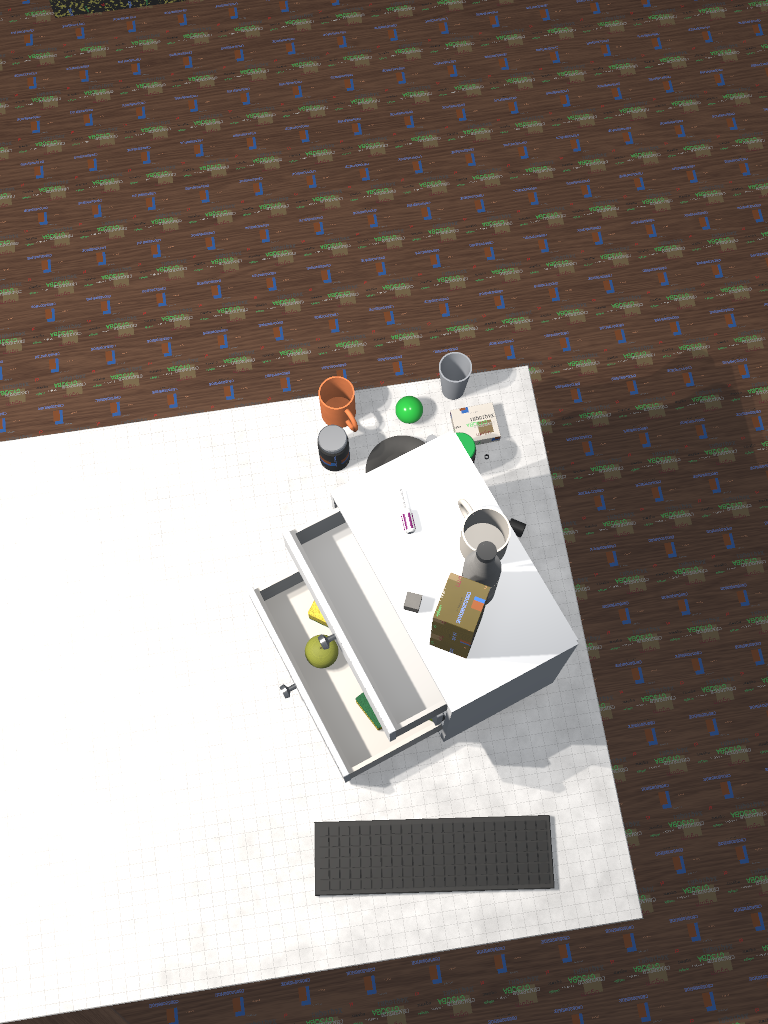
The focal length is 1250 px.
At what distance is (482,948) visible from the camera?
2959 mm

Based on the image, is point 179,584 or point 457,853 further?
point 179,584

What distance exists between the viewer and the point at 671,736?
10.205ft

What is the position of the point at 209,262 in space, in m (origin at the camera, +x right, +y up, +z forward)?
(-0.491, 0.703, 3.533)

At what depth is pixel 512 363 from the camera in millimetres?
3429

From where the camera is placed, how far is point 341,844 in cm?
229.3

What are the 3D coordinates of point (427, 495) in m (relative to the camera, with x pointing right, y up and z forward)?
(0.075, 0.028, 2.149)

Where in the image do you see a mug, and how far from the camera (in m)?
(338,402), 2.580 m

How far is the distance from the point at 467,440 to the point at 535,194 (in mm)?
1417

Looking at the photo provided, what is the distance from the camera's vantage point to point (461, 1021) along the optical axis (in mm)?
2910

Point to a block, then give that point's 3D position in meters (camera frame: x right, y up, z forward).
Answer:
[412,602], at (0.047, -0.149, 2.065)

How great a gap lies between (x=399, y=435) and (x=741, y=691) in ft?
3.98

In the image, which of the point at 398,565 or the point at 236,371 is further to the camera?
the point at 236,371

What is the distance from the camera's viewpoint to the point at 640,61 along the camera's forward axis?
12.246 feet

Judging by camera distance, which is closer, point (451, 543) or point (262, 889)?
point (451, 543)

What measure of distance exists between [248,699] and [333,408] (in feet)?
1.93

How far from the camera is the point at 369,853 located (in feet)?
7.50

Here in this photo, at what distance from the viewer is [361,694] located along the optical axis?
2.35m

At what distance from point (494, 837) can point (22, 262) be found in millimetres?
2172
